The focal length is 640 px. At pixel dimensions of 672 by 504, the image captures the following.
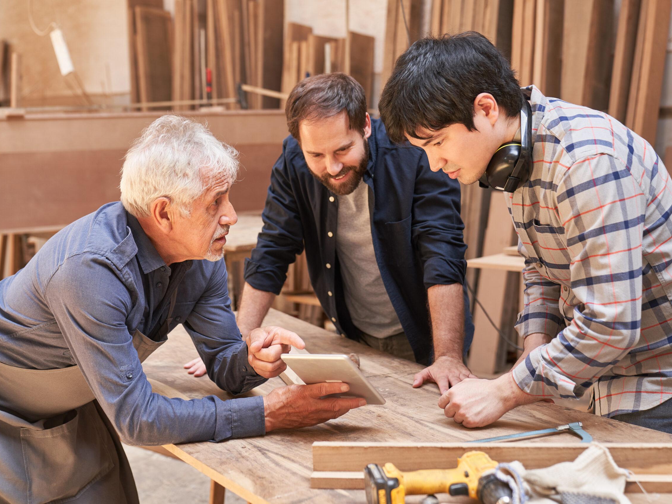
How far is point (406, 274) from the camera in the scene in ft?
7.89

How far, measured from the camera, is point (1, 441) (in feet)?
5.65

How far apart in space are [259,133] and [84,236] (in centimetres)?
323

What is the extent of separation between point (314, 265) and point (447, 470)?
1.45m

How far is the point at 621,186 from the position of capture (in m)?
1.32

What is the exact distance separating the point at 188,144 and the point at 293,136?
0.73m

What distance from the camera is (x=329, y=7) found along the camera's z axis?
5506 mm

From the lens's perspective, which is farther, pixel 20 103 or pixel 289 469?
pixel 20 103

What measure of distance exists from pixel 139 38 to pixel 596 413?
6.16 metres

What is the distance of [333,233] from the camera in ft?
7.99

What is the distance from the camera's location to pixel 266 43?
18.6 feet

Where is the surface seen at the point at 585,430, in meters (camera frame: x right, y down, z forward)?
(0.59, 0.43, 1.51)

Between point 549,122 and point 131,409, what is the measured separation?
1189 millimetres

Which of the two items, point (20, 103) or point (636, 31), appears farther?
point (20, 103)

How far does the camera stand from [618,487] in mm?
1217

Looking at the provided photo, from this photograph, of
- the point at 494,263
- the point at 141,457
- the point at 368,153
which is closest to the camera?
the point at 368,153

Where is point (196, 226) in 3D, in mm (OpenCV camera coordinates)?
(-364, -67, 1673)

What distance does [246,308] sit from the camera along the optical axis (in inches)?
95.5

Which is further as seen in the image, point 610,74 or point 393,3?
point 393,3

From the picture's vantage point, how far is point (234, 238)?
3.85 m

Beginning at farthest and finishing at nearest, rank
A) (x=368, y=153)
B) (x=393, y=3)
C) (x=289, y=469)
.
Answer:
1. (x=393, y=3)
2. (x=368, y=153)
3. (x=289, y=469)

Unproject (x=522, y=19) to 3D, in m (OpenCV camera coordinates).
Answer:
(1.14, -1.42, 3.87)

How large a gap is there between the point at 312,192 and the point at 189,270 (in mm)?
695
